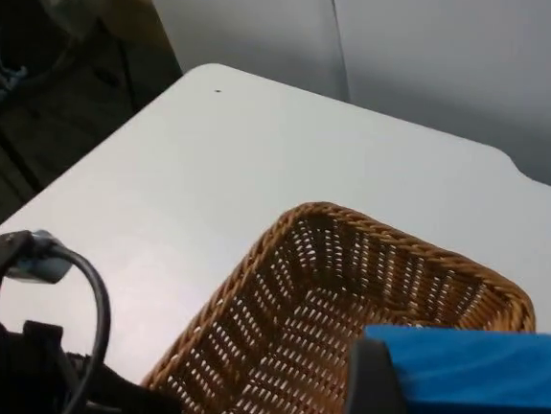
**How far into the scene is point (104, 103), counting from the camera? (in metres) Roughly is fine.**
2.29 metres

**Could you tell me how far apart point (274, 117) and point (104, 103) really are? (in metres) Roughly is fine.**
1.66 metres

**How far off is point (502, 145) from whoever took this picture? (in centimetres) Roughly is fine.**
72 centimetres

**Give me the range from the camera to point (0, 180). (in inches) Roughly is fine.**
81 inches

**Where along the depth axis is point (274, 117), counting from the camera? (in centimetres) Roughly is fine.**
79 centimetres

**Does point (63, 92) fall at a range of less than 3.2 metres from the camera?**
Yes

